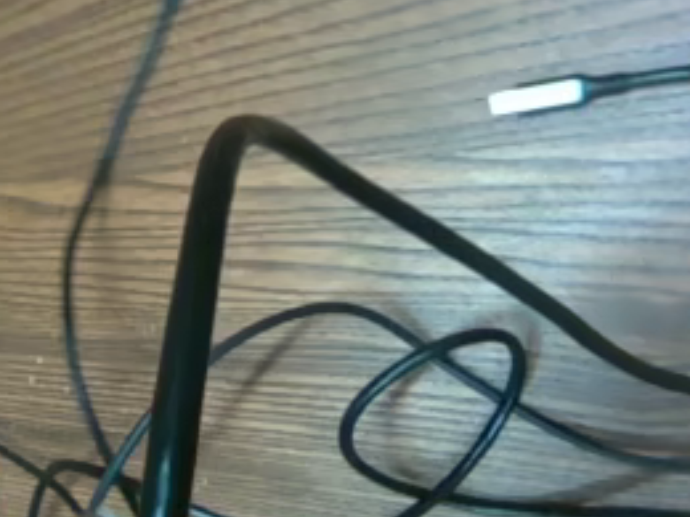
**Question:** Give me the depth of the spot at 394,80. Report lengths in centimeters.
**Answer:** 33.8 centimeters

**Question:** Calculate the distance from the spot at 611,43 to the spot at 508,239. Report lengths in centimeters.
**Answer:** 7.5 centimeters

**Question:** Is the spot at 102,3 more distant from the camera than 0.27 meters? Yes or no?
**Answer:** yes

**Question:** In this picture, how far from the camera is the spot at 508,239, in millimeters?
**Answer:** 328 millimeters

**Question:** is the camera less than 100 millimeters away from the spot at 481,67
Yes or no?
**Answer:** no

